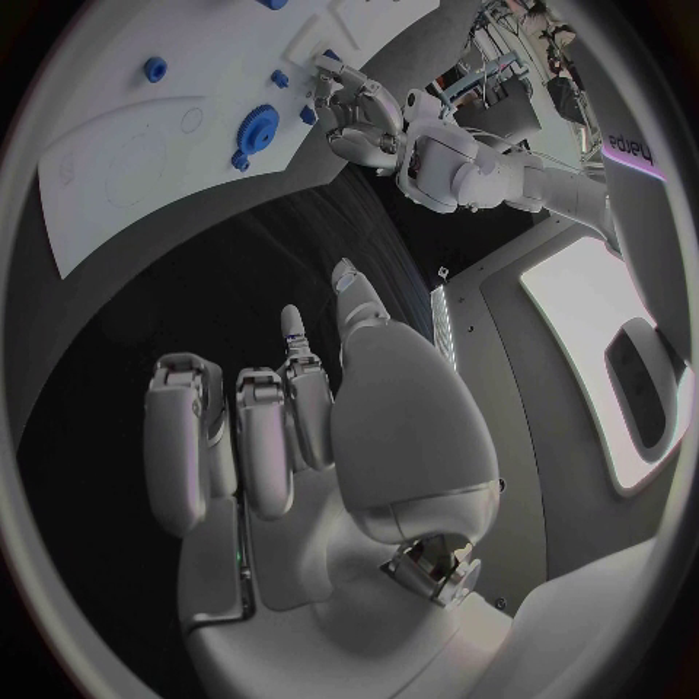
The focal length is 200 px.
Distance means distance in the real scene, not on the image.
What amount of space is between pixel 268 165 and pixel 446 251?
2856mm

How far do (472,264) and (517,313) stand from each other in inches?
46.83

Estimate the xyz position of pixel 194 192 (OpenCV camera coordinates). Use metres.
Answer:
(-0.197, -0.165, 0.182)

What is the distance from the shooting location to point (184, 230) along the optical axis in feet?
0.716

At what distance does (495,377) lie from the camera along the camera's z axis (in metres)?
1.399

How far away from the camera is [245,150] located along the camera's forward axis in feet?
0.602

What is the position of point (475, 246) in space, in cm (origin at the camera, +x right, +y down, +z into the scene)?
(186.7, -116.5, 228.8)

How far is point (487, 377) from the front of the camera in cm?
146.6

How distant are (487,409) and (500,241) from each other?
2.072 m

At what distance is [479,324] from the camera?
1814 millimetres

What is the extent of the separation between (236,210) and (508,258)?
2906 mm

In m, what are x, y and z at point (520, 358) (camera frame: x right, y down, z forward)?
(1.515, 0.068, 1.286)

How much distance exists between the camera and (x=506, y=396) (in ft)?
4.109

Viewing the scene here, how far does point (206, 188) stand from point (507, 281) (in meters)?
2.640

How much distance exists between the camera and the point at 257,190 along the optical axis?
325 millimetres

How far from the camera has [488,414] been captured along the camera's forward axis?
4.263 ft

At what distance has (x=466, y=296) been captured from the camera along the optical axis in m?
2.183

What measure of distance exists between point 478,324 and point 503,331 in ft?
1.015
